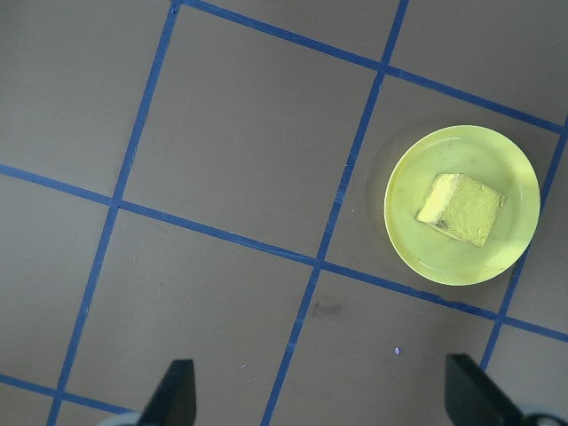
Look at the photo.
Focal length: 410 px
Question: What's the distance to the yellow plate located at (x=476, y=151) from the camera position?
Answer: 48.5 cm

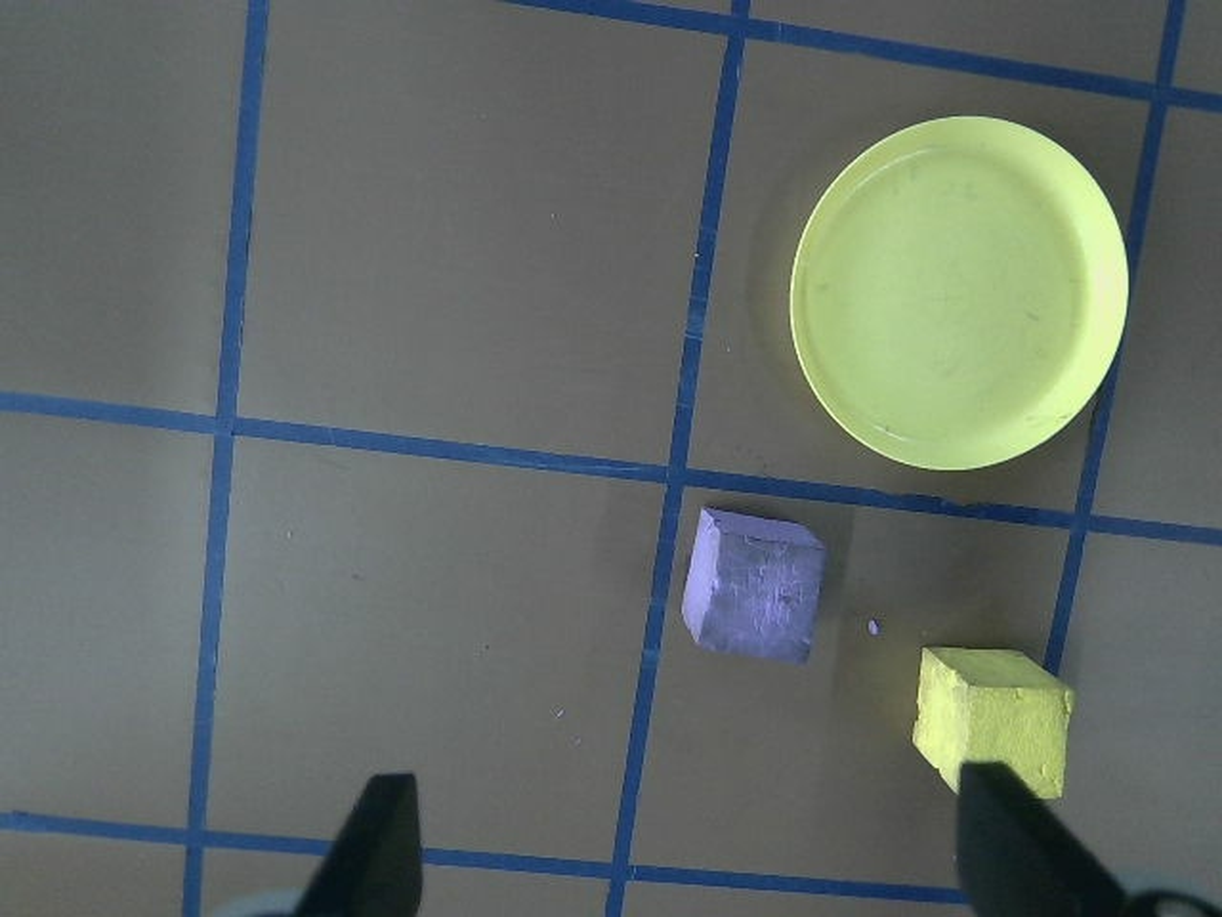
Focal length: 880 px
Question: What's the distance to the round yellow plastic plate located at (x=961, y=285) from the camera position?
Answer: 48.5 cm

